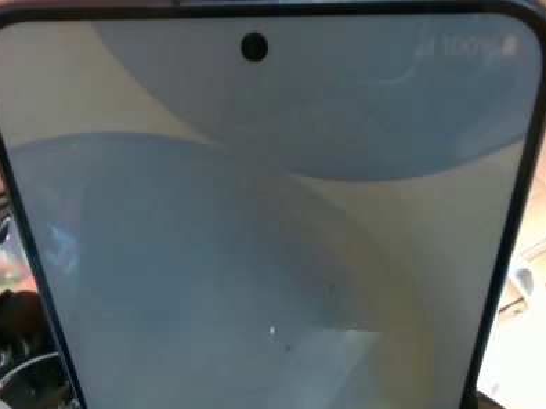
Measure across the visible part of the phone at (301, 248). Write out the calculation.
Actual size: about 7.7 cm
Opposite edges: (26, 248), (512, 248)
Size in pixels = 512 - 26 = 486 px
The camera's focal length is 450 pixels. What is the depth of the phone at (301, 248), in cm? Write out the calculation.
Depth = focal length * actual size / size in pixels = 450 * 7.7 / 486 = 7.1 cm
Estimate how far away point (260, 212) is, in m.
0.068
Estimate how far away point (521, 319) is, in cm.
101.6
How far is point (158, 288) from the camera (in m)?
0.075
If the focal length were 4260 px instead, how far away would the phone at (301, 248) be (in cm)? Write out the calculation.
Depth = focal length * actual size / size in pixels = 4260 * 7.7 / 486 = 67.5 cm
